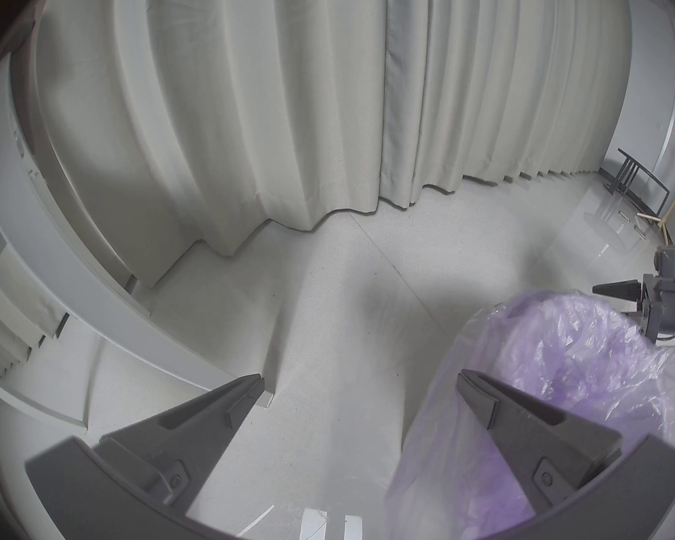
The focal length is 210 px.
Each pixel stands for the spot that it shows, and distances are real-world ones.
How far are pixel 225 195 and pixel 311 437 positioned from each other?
1.564 ft

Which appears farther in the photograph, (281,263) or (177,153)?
(281,263)

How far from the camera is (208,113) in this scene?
297 millimetres

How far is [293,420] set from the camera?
264mm

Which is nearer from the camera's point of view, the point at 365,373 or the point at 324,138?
the point at 365,373

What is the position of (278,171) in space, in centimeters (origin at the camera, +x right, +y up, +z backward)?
(-12.9, 21.0, -41.7)

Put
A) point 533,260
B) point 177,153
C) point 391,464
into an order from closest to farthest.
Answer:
point 391,464
point 177,153
point 533,260

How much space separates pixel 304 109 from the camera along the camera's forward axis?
33.6 cm

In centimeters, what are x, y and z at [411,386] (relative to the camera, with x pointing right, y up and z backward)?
(11.3, -18.1, -28.3)

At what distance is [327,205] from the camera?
0.54m

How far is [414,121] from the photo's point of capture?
0.38 meters

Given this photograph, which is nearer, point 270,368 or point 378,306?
point 270,368

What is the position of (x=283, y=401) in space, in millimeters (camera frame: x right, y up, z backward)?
(-86, -200, -284)

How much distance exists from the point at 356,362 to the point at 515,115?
35.38 inches

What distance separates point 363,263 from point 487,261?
309mm

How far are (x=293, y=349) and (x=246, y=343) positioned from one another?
9.2 centimetres

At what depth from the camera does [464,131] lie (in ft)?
1.56

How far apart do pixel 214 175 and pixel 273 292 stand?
0.881 feet

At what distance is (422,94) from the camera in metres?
0.34

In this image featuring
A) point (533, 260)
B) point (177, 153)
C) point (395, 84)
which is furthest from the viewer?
point (533, 260)

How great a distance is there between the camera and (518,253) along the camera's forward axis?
44.8cm

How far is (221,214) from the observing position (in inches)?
16.41

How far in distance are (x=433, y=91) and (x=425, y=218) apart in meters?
0.33
